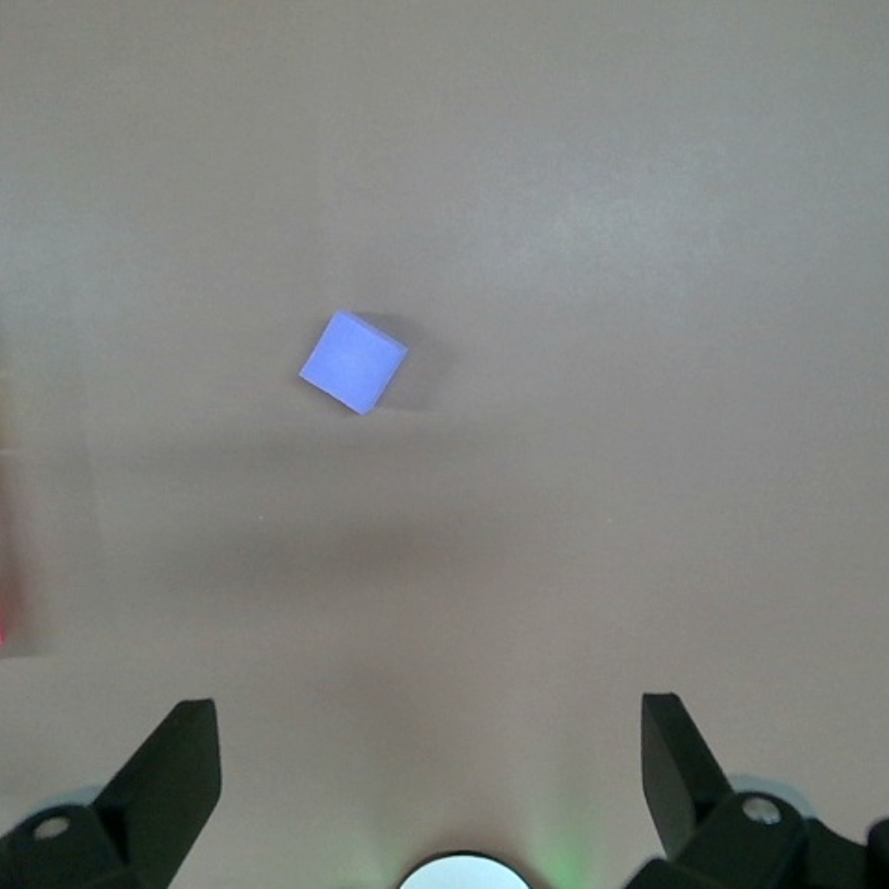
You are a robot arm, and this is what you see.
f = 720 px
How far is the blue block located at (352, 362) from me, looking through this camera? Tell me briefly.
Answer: Approximately 559mm.
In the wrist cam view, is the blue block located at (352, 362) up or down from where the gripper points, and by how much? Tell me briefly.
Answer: Approximately 80mm up.
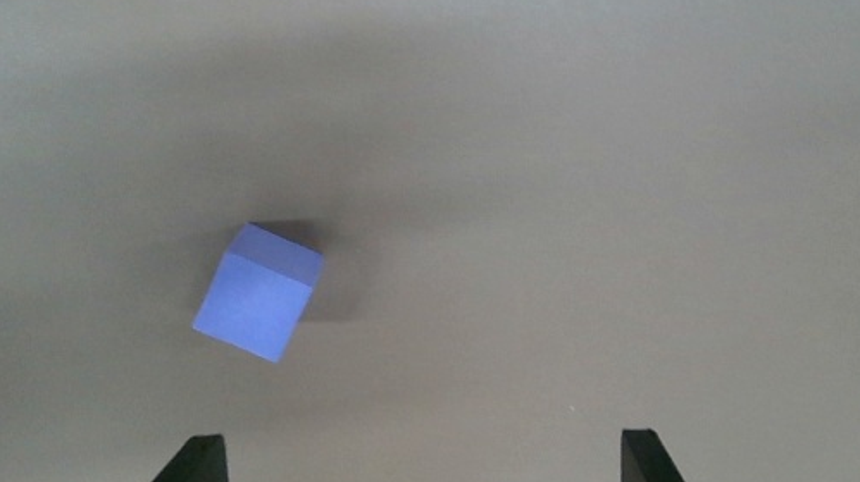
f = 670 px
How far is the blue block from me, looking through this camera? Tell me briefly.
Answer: Approximately 428mm.
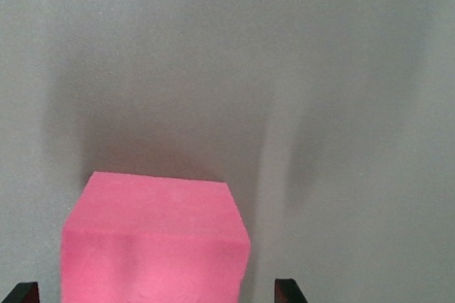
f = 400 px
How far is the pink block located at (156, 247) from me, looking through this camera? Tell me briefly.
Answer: Approximately 116mm.
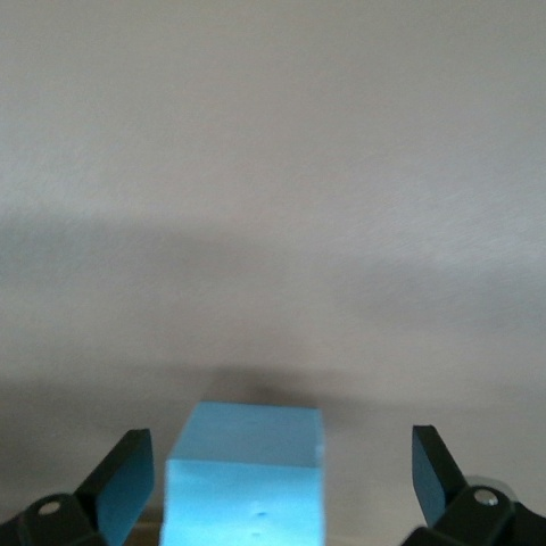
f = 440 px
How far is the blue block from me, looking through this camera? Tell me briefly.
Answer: Approximately 156mm.
